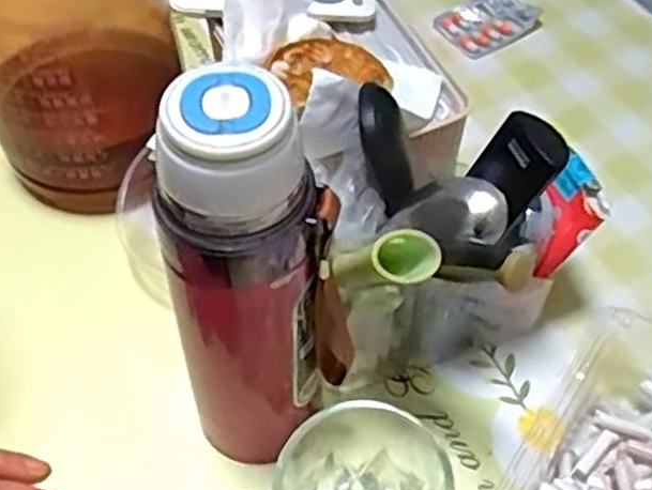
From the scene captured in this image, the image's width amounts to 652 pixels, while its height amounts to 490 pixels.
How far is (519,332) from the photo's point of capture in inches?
19.10

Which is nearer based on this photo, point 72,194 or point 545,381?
point 545,381

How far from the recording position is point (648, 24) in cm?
65.7

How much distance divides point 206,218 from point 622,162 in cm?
39.6

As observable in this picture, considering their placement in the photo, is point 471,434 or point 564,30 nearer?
point 471,434

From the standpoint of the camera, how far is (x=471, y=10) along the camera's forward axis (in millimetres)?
672

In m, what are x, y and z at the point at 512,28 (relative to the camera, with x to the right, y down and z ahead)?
(0.153, -0.179, 0.659)

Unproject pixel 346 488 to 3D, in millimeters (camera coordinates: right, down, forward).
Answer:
(11, 125, 418)

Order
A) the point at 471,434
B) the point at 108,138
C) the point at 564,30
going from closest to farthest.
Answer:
the point at 471,434 → the point at 108,138 → the point at 564,30

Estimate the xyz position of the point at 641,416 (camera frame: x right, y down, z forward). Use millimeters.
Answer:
(172, 93, 438)

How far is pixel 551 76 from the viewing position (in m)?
0.622

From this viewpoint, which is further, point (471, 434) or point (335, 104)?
point (471, 434)

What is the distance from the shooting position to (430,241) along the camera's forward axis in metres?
0.338

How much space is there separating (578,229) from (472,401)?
113 mm

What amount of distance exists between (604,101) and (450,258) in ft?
1.081

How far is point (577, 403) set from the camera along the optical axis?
0.454 metres

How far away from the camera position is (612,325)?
434mm

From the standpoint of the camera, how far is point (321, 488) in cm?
41.3

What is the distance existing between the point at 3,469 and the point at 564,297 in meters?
0.337

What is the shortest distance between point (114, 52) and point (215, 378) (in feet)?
0.671

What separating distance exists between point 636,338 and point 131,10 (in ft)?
1.134

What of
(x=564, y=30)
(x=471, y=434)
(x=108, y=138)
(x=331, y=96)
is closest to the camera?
(x=331, y=96)

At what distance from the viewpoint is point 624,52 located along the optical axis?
66.8 centimetres
